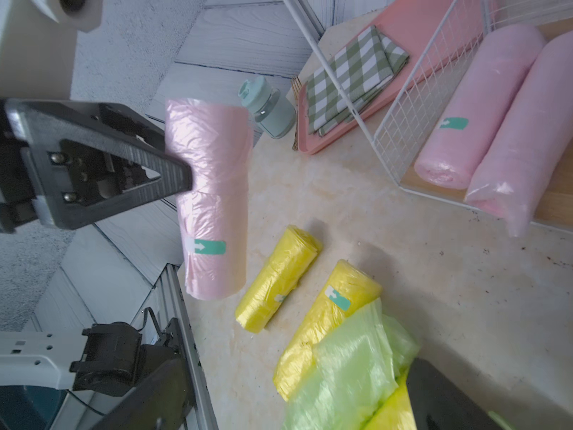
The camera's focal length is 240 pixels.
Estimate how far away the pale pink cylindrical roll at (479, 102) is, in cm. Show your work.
True span ≈ 4.6 cm
Edges: (455, 90), (504, 116)
Span in pixels = √((504 − 455)² + (116 − 90)²) = 55 px
Distance from the camera = focal length × true span ÷ span in pixels = 240 × 4.6 ÷ 55 = 20.1 cm
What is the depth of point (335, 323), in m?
0.22
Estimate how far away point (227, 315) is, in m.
0.41
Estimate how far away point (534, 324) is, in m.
0.17
